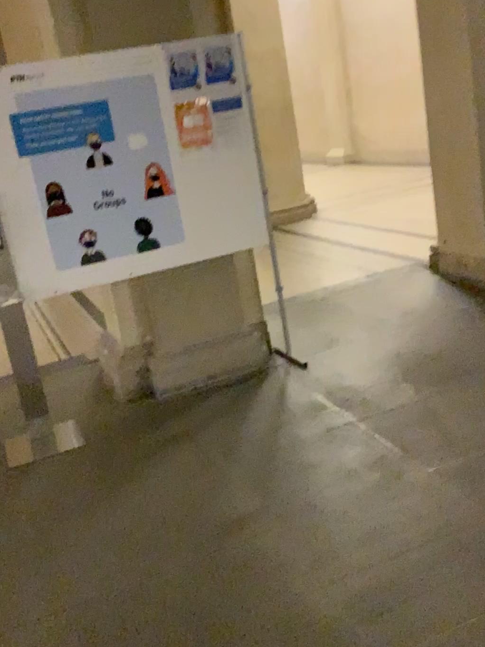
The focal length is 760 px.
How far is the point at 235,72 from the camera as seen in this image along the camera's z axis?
4.22 meters

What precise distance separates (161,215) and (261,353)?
1.08 metres

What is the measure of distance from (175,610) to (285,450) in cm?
113

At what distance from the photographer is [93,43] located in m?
3.93

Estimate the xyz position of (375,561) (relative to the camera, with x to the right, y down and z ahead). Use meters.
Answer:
(0.45, 0.81, 2.61)

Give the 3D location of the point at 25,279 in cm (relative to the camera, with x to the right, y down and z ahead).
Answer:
(-114, -23, 396)

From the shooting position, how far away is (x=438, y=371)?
409 centimetres

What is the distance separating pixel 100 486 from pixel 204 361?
124cm

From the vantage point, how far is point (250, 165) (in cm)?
437

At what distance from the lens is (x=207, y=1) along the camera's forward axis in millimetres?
4259

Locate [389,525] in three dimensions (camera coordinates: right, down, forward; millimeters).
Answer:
(536, 737, 2800)

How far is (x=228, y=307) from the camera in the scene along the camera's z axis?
4566 millimetres

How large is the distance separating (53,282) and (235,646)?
230 centimetres

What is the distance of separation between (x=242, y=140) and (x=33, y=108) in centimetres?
119

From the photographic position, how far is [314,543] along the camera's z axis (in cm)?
278

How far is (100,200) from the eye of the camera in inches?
160

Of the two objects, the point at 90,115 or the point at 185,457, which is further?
the point at 90,115

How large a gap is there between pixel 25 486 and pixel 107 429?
25.3 inches

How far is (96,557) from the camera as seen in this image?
292cm
